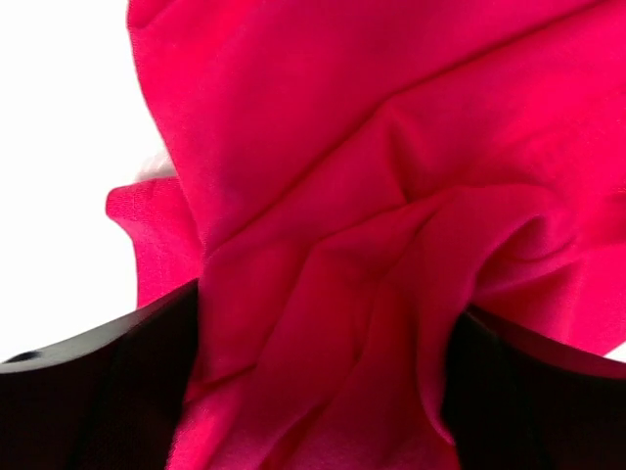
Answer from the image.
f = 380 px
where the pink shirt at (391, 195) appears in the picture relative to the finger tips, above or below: Above.
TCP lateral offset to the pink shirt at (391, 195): 2.3 cm right.
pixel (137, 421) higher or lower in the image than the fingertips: Lower.
